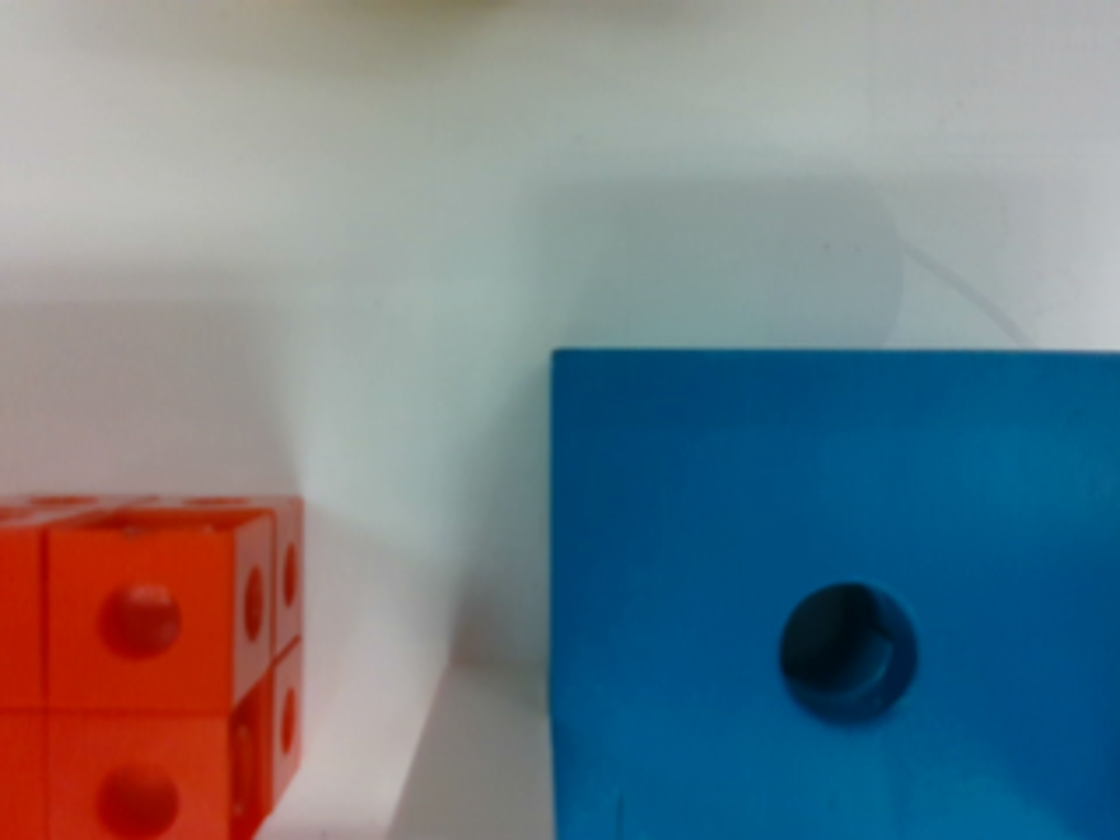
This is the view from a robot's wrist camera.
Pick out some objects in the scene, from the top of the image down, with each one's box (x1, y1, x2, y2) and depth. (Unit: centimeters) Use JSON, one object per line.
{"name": "blue block with hole", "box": [550, 350, 1120, 840], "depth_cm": 11.9}
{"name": "red cube block", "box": [150, 497, 304, 654], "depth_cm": 13.8}
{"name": "red cube block", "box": [46, 508, 273, 714], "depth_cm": 11.3}
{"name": "red cube block", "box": [273, 644, 304, 805], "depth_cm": 13.8}
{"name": "red cube block", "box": [49, 679, 273, 840], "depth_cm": 11.1}
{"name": "red cube block", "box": [0, 710, 46, 840], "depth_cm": 11.0}

